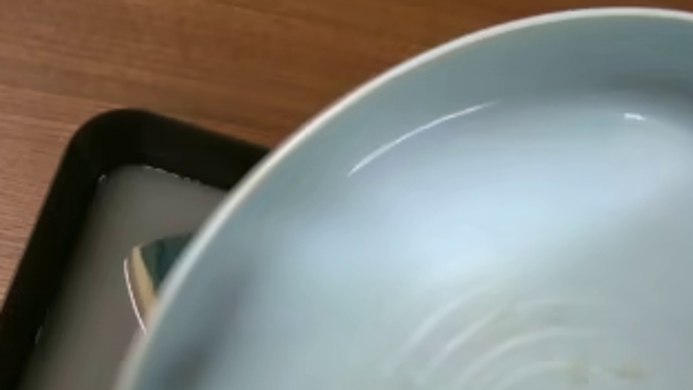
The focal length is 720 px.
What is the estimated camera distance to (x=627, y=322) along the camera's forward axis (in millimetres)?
159

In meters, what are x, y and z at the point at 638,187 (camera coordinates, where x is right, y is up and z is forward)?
(0.060, 0.002, 0.152)

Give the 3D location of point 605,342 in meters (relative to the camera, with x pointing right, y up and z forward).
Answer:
(0.056, -0.032, 0.158)

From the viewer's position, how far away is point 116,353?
29.0 centimetres

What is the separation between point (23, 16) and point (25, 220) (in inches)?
4.17

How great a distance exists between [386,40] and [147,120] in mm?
146

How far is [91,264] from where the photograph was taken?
30.0cm

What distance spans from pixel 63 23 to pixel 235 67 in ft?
0.284

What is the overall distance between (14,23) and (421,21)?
0.209 m

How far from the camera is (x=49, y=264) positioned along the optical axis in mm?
282

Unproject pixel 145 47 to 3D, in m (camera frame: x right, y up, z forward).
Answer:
(-0.100, 0.073, 0.349)

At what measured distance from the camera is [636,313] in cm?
15.8

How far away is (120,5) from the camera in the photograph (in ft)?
1.164

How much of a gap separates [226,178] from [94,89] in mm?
81

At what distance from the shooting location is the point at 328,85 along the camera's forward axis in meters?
0.365

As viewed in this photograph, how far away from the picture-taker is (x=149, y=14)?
35.7cm

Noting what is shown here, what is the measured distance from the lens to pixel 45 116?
0.324 metres
